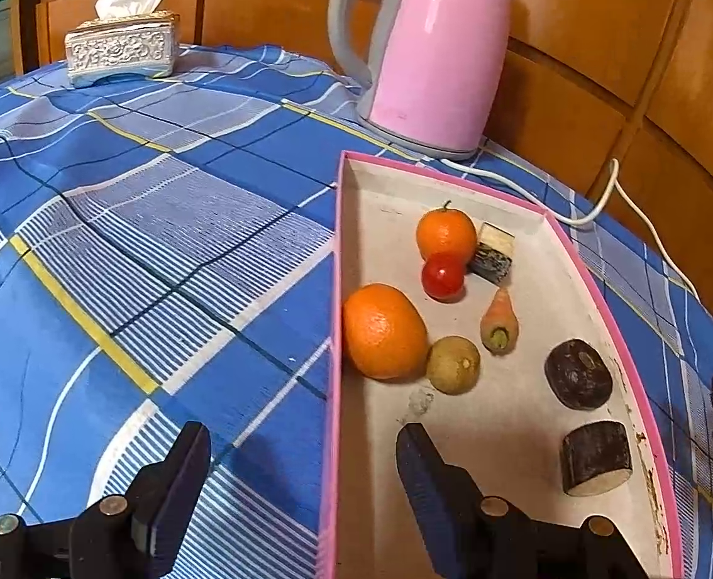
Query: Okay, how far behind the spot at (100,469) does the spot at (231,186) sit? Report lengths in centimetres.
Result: 14.6 cm.
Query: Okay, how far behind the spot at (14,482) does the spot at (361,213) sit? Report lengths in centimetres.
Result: 15.1 cm.
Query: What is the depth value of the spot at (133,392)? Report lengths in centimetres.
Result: 13.7 cm.
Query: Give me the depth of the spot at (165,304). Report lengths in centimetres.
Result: 17.3 cm.
